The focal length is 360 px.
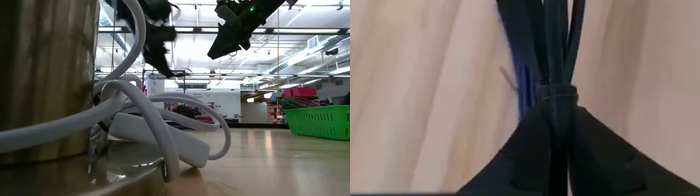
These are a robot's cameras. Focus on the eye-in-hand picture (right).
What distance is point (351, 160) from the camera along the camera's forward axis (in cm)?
26.3

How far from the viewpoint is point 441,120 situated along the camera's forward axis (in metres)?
0.26

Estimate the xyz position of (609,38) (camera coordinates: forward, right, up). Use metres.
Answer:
(0.254, 0.061, 0.043)

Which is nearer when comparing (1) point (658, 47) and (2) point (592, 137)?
(2) point (592, 137)

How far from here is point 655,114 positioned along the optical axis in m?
0.24

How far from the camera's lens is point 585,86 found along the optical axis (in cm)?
25.2

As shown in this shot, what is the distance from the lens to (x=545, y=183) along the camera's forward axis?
66 mm

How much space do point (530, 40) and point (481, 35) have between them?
16.9 cm

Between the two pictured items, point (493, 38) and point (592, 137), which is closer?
point (592, 137)

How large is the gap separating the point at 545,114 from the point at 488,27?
0.18 meters

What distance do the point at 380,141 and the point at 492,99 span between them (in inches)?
3.43

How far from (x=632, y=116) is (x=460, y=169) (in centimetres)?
12.5

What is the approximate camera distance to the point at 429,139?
10.17 inches

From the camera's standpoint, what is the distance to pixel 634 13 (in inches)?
10.04

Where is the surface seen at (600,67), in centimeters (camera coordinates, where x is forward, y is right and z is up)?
(25.2, 5.4, 2.2)

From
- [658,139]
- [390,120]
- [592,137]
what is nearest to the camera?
[592,137]

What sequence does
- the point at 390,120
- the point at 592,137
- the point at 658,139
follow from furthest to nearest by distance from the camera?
the point at 390,120, the point at 658,139, the point at 592,137

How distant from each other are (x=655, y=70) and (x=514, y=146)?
0.20 metres

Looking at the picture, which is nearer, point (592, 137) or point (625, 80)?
point (592, 137)

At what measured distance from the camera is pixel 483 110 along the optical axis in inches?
10.12

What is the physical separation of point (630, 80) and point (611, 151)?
182mm

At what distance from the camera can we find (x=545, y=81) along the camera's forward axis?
0.330 feet

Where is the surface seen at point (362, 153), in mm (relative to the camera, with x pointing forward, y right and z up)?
(262, -118, -40)
